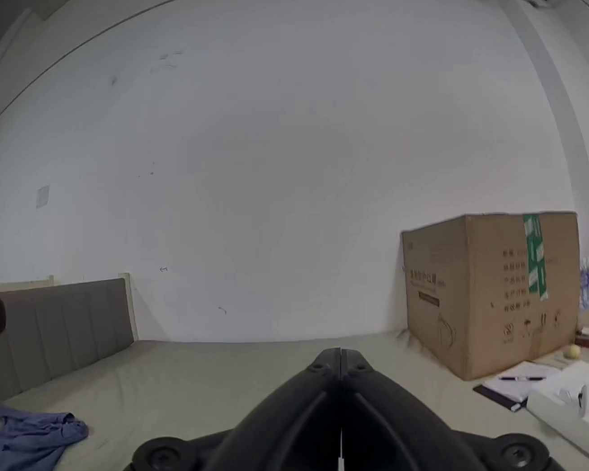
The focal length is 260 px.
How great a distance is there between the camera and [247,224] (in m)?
1.27

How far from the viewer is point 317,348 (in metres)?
1.04

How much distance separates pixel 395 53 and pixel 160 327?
7.038 feet

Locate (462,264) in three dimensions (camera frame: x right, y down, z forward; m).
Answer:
(0.465, 0.081, 0.602)

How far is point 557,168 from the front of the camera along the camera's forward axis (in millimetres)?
1068

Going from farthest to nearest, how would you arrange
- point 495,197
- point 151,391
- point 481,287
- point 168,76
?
point 168,76 → point 495,197 → point 151,391 → point 481,287

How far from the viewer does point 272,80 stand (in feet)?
4.37

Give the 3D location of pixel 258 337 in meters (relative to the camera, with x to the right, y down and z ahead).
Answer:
(-0.194, 0.509, 1.221)

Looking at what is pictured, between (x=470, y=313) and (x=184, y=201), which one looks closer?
(x=470, y=313)

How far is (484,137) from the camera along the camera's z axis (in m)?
1.16

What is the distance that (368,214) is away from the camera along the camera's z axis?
121.4 cm

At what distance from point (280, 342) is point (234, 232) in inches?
23.15

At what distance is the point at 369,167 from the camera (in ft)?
4.03

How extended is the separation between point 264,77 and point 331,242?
3.412 ft

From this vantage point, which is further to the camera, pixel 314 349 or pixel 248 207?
pixel 248 207

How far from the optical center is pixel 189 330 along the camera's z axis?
1.26 meters

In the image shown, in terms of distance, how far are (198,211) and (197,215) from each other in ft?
0.06

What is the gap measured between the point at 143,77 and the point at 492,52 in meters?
2.55

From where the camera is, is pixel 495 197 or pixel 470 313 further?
pixel 495 197

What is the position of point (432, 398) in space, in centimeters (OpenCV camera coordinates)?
(34.3, 42.7, 50.5)

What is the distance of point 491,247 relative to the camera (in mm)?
561

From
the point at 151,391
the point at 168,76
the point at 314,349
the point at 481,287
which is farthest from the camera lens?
the point at 168,76

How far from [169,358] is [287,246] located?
0.77 m
